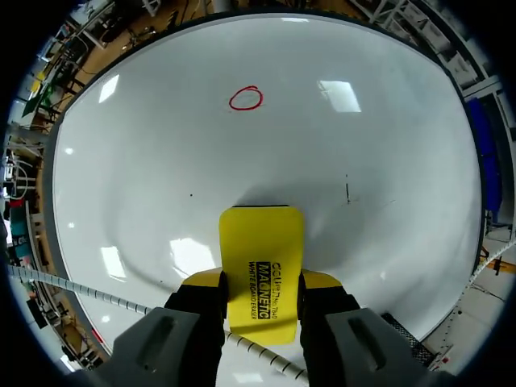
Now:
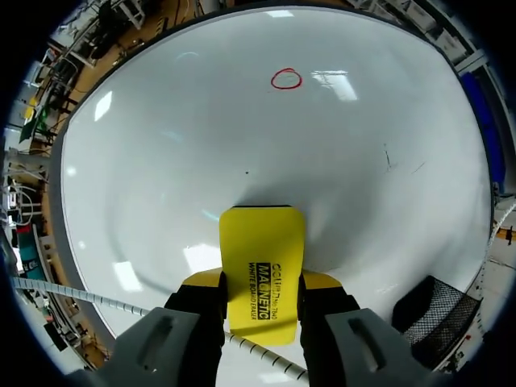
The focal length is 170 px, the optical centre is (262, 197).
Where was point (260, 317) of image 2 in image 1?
moved
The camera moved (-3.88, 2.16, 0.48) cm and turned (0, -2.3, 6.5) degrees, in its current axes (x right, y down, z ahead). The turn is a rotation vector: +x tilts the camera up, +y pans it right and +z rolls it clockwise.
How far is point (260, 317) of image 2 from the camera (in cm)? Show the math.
In image 1: it moved, so can't triangulate
Depth by eye: about 8.6 cm
